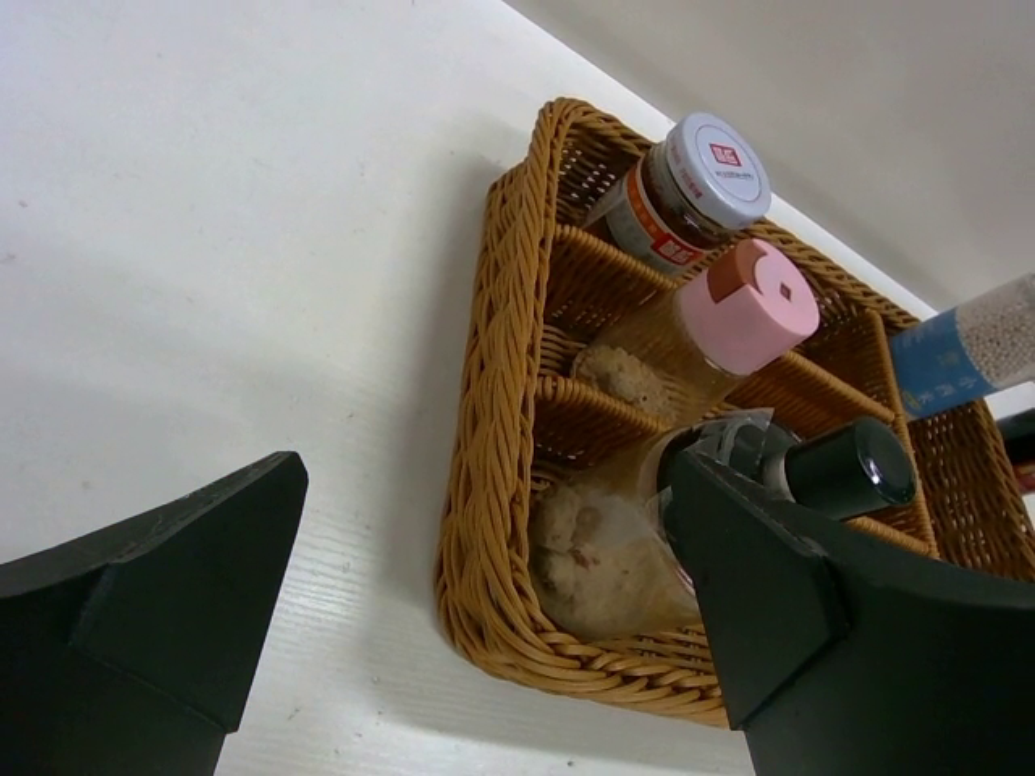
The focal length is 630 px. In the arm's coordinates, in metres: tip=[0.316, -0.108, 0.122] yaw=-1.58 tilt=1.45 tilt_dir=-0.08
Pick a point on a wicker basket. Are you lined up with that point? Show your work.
Wicker basket: pixel (587, 275)
Where the gripper would land if it went straight down: (332, 576)
Offset right in the image ≈ 0.088 m
Offset up in the image ≈ 0.147 m
Image right, in the arm's axes = (cos(yaw), sin(yaw)) = (cos(-1.58), sin(-1.58)) = (-0.009, -1.000)
Image up, in the arm's axes = (-sin(yaw), cos(yaw)) = (1.000, -0.009)
Move = offset right · image right + offset up · image up = 0.088 · (-0.009, -1.000) + 0.147 · (1.000, -0.009) = (0.146, -0.089) m
Goal = tip + move = (0.316, -0.108) + (0.146, -0.089) = (0.462, -0.197) m
Length of the move = √(0.146² + (-0.089)²) = 0.171 m
Lined up (within 0.02 m)? 0.171 ≥ 0.02, so no
